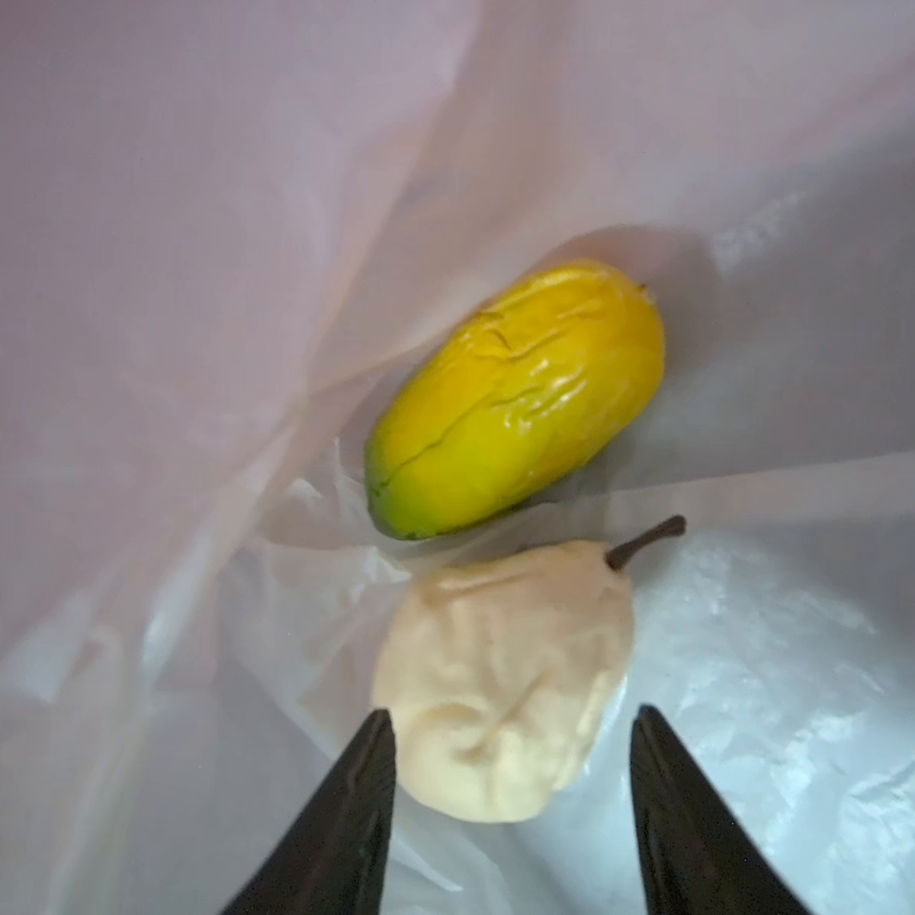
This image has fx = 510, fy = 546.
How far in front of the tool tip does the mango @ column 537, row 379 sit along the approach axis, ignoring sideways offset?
6 centimeters

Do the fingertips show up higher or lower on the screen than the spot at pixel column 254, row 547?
lower

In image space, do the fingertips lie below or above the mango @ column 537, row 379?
below

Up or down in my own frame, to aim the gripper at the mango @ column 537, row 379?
up

